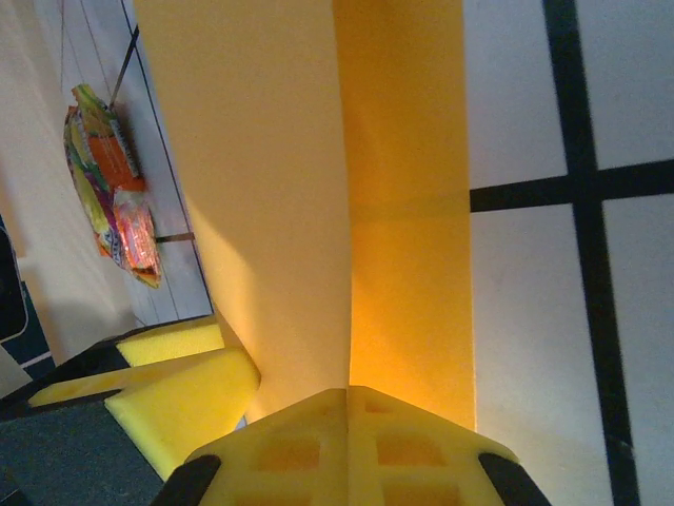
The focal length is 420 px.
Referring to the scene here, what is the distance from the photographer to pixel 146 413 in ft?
0.35

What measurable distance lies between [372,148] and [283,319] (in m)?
0.07

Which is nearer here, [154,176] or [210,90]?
[210,90]

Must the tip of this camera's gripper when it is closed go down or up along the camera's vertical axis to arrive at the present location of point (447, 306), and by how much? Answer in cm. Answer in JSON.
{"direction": "up", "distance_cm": 2.5}

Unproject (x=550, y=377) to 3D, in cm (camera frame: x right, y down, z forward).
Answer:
(3.5, 2.0, 6.8)

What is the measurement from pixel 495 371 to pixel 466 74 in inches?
2.06

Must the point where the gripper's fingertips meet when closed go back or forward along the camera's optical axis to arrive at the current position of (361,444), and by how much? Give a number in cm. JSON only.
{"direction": "back", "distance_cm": 2.7}

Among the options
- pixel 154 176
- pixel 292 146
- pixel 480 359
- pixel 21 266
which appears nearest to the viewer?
pixel 480 359

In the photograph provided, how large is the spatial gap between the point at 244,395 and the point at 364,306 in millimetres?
58

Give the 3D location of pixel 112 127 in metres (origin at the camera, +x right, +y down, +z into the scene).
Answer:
(-0.137, -0.080, 0.252)

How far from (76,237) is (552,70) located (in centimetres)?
67.5

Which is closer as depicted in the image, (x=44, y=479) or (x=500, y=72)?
(x=500, y=72)

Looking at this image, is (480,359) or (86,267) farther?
(86,267)

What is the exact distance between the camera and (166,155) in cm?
21.5

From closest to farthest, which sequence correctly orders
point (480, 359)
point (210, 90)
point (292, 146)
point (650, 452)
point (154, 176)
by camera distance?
point (650, 452) < point (480, 359) < point (292, 146) < point (210, 90) < point (154, 176)

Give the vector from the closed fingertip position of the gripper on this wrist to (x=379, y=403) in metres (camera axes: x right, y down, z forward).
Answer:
(0.006, -0.006, -0.012)

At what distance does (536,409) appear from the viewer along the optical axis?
72 millimetres

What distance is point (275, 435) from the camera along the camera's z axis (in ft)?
0.23

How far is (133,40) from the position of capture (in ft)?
0.67

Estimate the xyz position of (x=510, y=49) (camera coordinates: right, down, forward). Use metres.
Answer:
(0.025, -0.029, 0.058)

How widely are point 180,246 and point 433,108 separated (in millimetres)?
207

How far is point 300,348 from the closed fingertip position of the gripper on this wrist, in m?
0.03

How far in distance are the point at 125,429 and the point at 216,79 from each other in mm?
98

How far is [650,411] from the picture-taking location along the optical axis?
5.7 centimetres

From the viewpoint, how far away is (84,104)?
0.24 m

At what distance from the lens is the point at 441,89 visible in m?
0.07

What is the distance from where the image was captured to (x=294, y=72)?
3.67 inches
